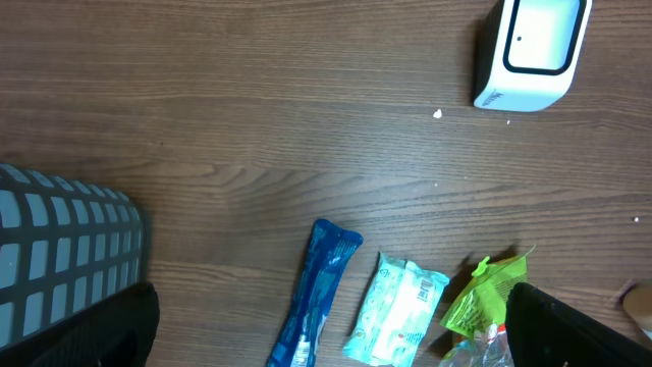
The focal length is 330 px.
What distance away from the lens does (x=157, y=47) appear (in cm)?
42.9

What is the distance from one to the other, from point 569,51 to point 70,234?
495mm

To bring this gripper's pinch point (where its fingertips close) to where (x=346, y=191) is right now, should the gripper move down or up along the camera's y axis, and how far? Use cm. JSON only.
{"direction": "up", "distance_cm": 2.5}

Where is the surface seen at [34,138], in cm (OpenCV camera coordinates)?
(-38.1, -6.0, 42.5)

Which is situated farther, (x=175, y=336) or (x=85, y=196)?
(x=175, y=336)

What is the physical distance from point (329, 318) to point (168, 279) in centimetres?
20.6

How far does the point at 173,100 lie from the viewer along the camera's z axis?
0.424 meters

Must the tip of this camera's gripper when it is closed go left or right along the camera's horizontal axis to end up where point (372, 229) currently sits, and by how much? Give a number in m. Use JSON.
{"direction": "right", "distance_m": 0.056}

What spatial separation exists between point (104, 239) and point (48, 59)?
30.6 centimetres

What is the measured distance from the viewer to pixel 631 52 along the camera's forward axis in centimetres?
41.7

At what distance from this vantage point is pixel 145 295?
3.29 inches

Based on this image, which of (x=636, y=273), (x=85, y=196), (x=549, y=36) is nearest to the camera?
(x=85, y=196)

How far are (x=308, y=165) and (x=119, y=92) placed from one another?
265mm

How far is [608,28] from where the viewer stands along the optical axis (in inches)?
16.52

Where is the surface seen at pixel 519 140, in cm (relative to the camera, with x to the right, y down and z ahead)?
(24.0, -5.6, 41.3)

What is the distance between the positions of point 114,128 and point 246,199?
0.195 metres

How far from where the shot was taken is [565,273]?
1.317 ft

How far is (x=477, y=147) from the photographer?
0.413 m

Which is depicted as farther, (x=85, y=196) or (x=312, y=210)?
(x=312, y=210)

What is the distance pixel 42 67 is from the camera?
0.431 metres

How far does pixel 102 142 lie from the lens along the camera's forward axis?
423mm

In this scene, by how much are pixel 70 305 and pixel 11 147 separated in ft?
1.003

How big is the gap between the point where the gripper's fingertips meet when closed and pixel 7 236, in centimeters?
21.5

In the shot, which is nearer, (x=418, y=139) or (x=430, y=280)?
(x=430, y=280)

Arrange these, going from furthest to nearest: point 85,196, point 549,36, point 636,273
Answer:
point 636,273, point 549,36, point 85,196

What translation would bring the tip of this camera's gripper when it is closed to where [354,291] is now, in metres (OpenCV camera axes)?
(0.033, 0.097, 0.310)

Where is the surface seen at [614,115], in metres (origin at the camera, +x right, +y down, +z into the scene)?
(0.362, -0.087, 0.412)
